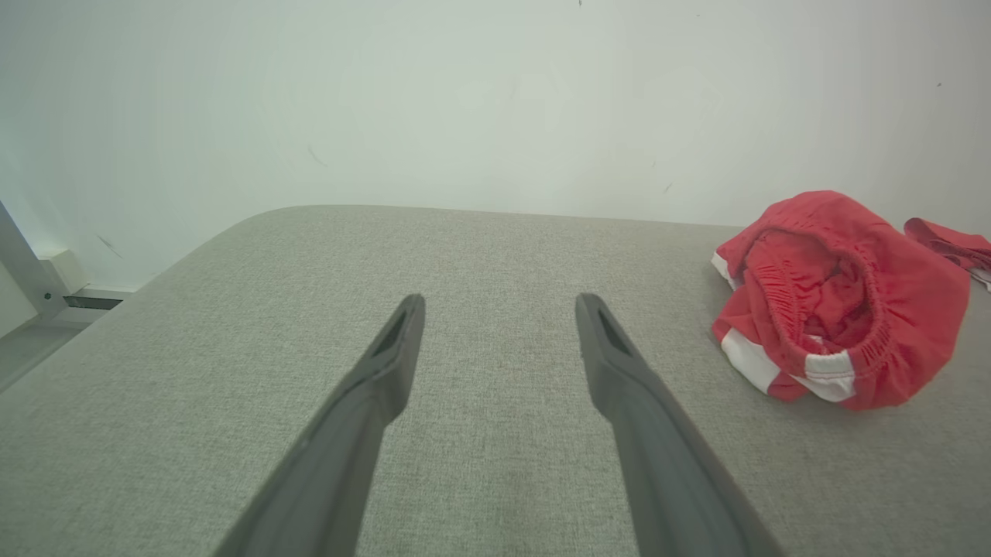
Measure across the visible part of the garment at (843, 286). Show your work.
Physical size ≈ 12.5 cm
Endpoints: (773, 395), (886, 222)
Size in pixels = √((886 − 773)² + (395 − 222)²) = 207 px
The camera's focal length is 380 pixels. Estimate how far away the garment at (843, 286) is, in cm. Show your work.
Distance from the camera = focal length × physical size / size in pixels = 380 × 12.5 / 207 = 22.9 cm
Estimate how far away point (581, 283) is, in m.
0.316
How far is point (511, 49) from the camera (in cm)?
52.7
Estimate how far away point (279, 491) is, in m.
0.057
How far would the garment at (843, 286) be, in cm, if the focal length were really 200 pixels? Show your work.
Distance from the camera = focal length × physical size / size in pixels = 200 × 12.5 / 207 = 12.1 cm
